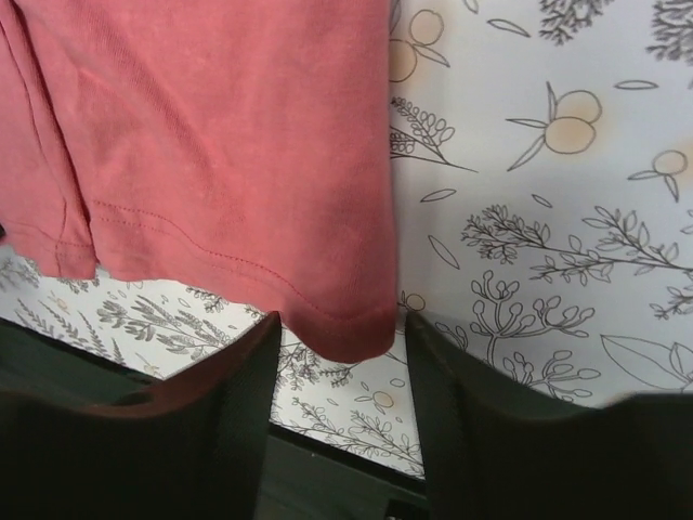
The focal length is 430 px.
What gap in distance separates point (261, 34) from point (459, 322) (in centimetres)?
10.7

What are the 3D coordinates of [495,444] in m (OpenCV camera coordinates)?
(0.020, 0.024, 0.057)

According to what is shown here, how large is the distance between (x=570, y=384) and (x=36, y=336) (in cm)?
35.8

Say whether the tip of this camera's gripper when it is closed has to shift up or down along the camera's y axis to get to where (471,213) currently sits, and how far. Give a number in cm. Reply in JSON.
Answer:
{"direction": "up", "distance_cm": 3.4}

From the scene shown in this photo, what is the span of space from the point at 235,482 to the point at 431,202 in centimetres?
8.9

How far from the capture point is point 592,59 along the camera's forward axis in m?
0.093

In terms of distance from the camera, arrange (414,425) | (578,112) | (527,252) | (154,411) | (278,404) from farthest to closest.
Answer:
1. (278,404)
2. (414,425)
3. (527,252)
4. (578,112)
5. (154,411)

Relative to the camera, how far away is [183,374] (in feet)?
0.297

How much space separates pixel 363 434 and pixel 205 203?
125mm

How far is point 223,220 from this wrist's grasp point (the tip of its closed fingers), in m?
0.059

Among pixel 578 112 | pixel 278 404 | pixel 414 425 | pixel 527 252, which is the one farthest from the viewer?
pixel 278 404

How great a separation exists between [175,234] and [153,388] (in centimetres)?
11.0

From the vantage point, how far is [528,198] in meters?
0.114

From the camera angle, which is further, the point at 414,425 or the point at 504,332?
the point at 414,425

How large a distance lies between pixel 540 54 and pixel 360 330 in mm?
94

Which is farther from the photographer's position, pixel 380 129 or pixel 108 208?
pixel 108 208

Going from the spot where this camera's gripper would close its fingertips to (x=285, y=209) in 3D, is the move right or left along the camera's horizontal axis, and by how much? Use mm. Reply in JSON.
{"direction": "left", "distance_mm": 19}

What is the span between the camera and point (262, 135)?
0.133 meters

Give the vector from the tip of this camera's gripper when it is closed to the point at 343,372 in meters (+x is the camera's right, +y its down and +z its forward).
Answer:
(0.000, 0.027, 0.032)

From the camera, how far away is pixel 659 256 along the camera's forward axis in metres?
0.107

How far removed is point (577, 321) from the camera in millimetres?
124

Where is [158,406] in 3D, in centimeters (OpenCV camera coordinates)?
(-2.9, 2.2, 6.6)

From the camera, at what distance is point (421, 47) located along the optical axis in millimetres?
107

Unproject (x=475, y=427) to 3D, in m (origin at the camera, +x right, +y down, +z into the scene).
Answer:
(0.020, 0.025, 0.066)

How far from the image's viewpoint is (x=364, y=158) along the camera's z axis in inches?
4.69

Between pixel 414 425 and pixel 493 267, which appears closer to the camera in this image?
pixel 493 267

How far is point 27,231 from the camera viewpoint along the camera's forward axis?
0.763ft
